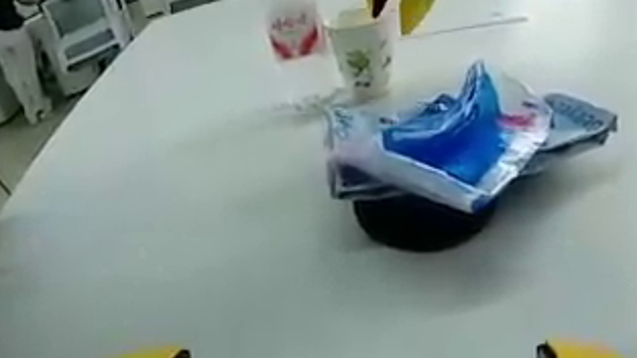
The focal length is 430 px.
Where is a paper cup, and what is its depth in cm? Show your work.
Location: (361, 39)
Endpoints: (336, 56), (392, 49)
Apparent size = √((392 - 336)² + (56 - 49)²) = 56 px
True size ≈ 5.6 cm
Depth = focal length · true size / apparent size = 430 · 5.6 / 56 = 43.0 cm
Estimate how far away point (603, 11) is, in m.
0.593
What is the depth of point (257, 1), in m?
0.947
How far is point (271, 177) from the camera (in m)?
0.355
